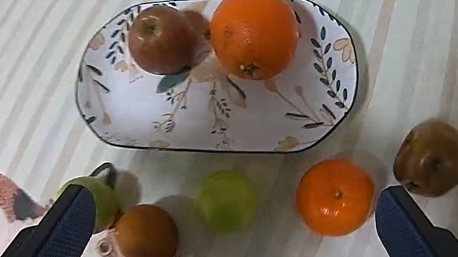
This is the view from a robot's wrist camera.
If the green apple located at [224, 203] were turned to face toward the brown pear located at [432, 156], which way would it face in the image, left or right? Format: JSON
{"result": "right"}
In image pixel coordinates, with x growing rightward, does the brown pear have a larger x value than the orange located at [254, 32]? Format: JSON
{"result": "yes"}
